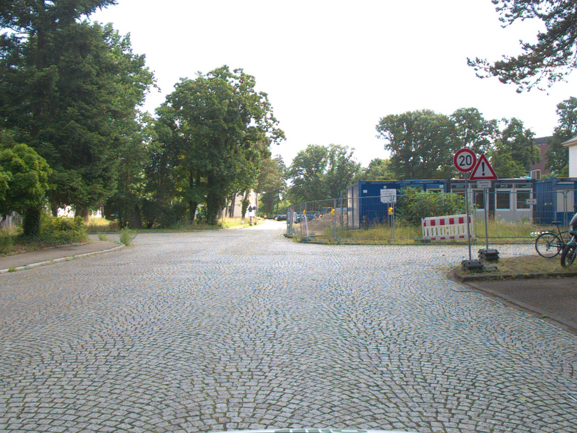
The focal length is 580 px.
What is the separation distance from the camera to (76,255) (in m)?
23.2

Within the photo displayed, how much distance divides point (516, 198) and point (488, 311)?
24623mm

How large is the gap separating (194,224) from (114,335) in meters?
57.7

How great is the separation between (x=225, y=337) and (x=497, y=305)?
538 centimetres

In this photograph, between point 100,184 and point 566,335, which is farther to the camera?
point 100,184

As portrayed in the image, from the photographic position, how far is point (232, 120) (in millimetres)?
60823

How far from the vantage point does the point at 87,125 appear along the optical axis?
28.4m

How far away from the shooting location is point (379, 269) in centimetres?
1608

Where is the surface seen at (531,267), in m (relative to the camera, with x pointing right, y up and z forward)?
(6.12, -1.23, 14.68)

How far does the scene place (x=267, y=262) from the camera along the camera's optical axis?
709 inches

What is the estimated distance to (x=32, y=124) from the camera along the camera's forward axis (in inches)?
997

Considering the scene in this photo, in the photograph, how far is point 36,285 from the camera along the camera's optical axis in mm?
13116

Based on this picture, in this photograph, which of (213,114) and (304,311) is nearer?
(304,311)

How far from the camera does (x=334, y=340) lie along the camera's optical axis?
700 cm

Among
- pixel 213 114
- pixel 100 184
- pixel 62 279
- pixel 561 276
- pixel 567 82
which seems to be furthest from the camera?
pixel 213 114

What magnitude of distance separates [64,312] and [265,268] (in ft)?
25.4

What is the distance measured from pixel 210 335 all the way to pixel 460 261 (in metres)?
12.6

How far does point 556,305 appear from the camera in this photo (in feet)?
32.1

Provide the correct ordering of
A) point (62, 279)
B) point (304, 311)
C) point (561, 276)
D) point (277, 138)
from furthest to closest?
point (277, 138) > point (62, 279) > point (561, 276) > point (304, 311)

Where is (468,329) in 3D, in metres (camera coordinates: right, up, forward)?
(2.37, -1.42, 7.66)

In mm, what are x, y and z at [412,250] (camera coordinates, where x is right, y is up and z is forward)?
(4657, -1220, 21948)

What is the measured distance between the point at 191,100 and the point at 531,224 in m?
39.5

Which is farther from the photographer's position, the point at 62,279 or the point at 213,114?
the point at 213,114
